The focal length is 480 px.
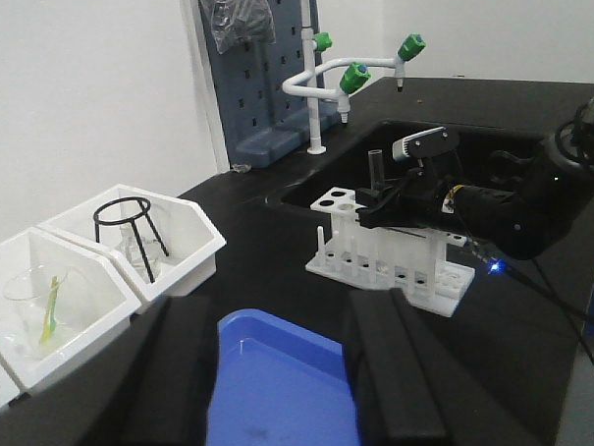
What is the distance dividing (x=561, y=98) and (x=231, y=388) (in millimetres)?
1201

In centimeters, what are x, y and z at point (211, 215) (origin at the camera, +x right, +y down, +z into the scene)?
(-16.3, -1.4, 92.3)

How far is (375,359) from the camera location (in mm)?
89

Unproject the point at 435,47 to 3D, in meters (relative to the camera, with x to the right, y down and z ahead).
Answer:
(0.447, -0.566, 1.556)

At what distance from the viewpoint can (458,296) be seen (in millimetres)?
645

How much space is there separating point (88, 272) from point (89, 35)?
412 mm

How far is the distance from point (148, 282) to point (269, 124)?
0.603 meters

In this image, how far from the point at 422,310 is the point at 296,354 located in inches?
7.06

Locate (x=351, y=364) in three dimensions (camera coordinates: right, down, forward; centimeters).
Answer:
(1.1, 3.0, 10.3)

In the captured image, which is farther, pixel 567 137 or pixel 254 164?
pixel 254 164

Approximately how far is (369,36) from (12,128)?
1.172 metres

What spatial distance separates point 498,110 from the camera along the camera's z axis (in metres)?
1.278

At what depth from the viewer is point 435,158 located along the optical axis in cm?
55.1

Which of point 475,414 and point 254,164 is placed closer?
point 475,414

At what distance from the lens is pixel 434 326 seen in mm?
617

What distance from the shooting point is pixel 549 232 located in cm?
46.5

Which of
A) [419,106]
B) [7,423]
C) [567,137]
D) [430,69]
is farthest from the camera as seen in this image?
[430,69]

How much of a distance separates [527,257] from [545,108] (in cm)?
91.9

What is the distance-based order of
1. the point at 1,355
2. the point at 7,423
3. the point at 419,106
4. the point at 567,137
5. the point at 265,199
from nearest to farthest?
the point at 7,423 < the point at 567,137 < the point at 1,355 < the point at 265,199 < the point at 419,106

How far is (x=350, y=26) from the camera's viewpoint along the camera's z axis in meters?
1.447

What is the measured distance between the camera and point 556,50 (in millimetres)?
1367

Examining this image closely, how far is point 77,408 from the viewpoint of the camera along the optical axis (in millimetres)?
69
